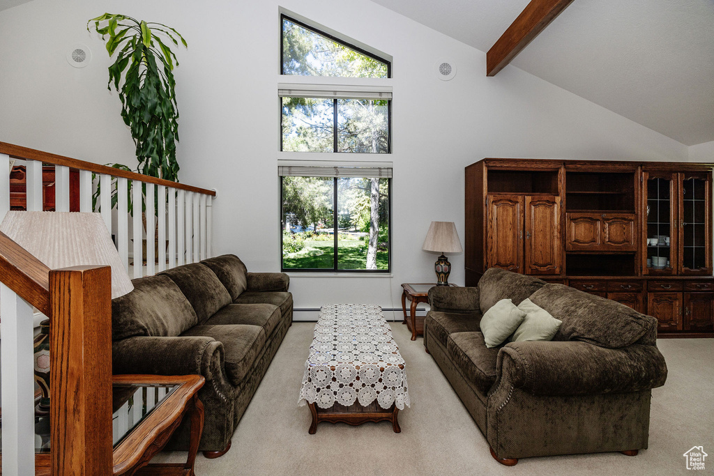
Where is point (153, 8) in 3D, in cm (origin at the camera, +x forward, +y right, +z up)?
(420, -251, 283)

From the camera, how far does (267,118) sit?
171 inches

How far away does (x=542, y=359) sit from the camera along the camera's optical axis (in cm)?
175

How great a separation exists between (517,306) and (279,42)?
4219 millimetres

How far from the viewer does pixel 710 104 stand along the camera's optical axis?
3670 mm

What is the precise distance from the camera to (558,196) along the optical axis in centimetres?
397

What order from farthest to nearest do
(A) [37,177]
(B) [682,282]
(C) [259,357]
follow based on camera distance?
(B) [682,282] → (C) [259,357] → (A) [37,177]

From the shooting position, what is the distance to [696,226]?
13.2 ft

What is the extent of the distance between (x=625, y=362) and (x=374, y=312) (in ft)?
5.98

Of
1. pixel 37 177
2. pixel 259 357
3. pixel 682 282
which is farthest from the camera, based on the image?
pixel 682 282

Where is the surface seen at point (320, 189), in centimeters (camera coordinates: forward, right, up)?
(459, -49, 66)

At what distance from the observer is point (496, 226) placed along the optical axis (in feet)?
13.0

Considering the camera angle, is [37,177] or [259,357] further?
[259,357]

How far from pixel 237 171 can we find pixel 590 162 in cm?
428

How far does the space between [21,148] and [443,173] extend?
400 cm

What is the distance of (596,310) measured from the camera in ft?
6.47

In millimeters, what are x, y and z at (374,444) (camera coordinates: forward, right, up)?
(1969, 99, -1196)

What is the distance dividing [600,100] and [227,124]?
15.7 feet

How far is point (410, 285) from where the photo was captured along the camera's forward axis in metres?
4.26

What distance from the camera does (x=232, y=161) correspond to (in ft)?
14.3

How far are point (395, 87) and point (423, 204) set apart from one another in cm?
157

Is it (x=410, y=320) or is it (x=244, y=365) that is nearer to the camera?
(x=244, y=365)

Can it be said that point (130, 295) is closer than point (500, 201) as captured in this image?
Yes
